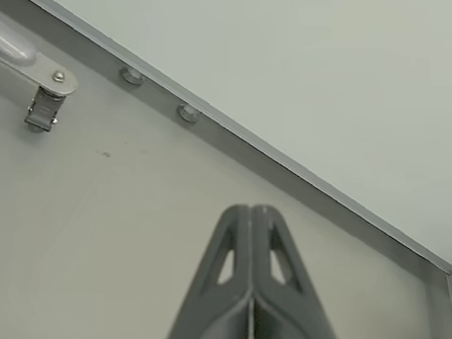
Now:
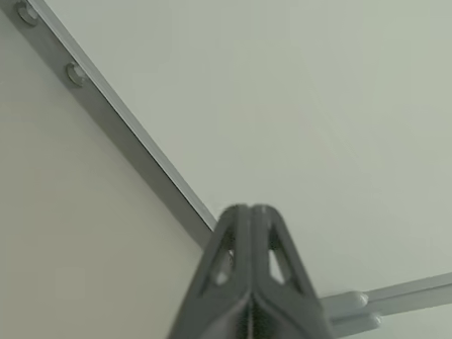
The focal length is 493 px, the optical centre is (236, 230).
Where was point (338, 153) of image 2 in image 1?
out of view
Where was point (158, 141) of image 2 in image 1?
[276, 144]
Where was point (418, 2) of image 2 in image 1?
out of view
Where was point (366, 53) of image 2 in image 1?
out of view
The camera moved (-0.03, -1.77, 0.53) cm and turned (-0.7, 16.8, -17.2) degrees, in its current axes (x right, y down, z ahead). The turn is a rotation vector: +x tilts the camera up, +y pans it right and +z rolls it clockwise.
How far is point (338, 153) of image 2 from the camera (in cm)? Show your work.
Same point in image 1: out of view, so can't triangulate
Estimated depth ~ 74.5 cm
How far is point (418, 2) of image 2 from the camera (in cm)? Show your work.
Same point in image 1: out of view, so can't triangulate
Estimated depth ~ 59.3 cm
